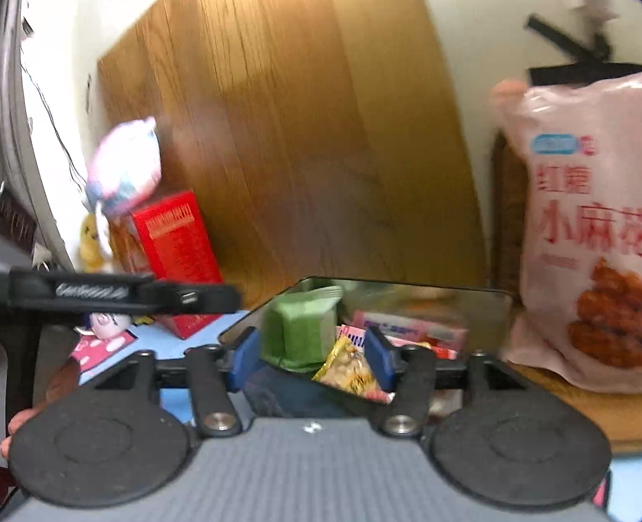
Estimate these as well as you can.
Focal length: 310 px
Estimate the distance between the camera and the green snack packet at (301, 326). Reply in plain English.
In this image, the depth of the green snack packet at (301, 326) is roughly 24.7 cm.

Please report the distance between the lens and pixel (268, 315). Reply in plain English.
The distance between the camera and pixel (268, 315) comes out to 26.3 cm.

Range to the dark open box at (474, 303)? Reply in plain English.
From the viewpoint of this photo, the dark open box at (474, 303) is 21.3 cm away.

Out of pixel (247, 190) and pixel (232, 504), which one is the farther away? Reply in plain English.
Of pixel (247, 190) and pixel (232, 504), the one farther from the camera is pixel (247, 190).

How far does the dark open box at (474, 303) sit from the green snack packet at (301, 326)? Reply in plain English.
The actual distance between the green snack packet at (301, 326) and the dark open box at (474, 303) is close to 14.0 cm.

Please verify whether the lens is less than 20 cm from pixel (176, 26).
No

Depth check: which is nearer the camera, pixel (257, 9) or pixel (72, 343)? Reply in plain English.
Of pixel (72, 343) and pixel (257, 9), the one nearer the lens is pixel (72, 343).

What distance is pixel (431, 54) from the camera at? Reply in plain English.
Relative to the camera, pixel (431, 54) sits at a depth of 19.9 cm.

